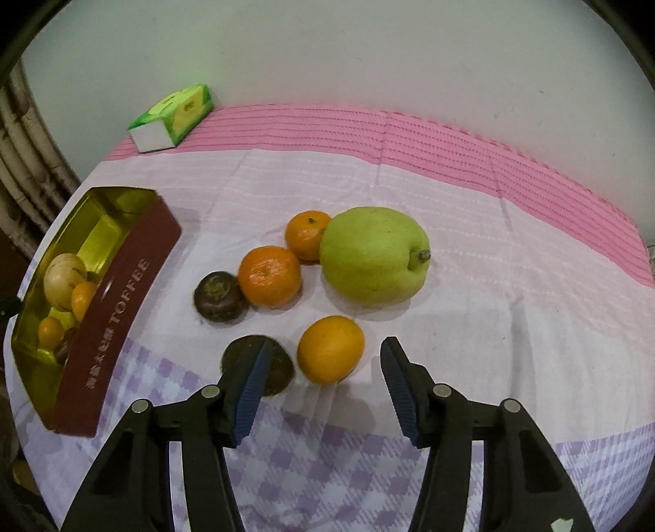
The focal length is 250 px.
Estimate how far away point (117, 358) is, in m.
0.15
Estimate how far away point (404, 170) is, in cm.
23.9
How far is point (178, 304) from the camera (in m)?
0.17
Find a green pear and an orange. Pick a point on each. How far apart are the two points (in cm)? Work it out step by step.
Green pear: pixel (373, 250), depth ≈ 12.1 cm
Orange: pixel (330, 348), depth ≈ 12.7 cm
Difference in the image plane ≈ 5.4 cm
Depth difference = 12.7 − 12.1 = 0.6 cm
Total distance = √(difference in the image plane² + depth difference²) = √(5.4² + 0.6²) = 5.4 cm
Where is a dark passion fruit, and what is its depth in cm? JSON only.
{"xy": [219, 300], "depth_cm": 15.1}
